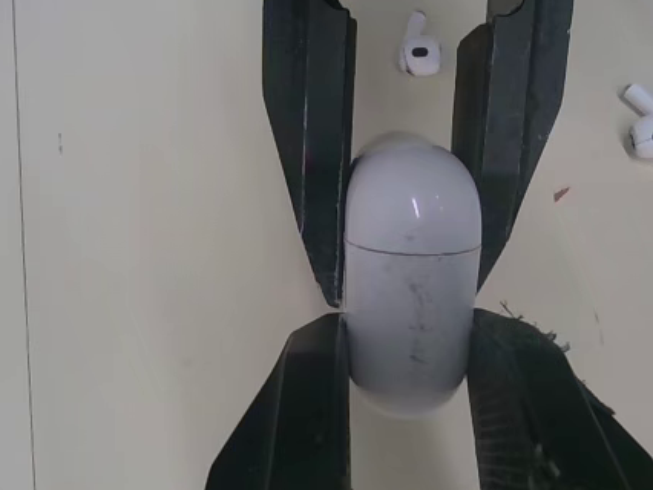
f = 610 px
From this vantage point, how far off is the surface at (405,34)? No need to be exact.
10 inches.
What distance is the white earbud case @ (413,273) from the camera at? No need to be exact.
3 inches.
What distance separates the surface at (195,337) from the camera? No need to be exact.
9 inches.
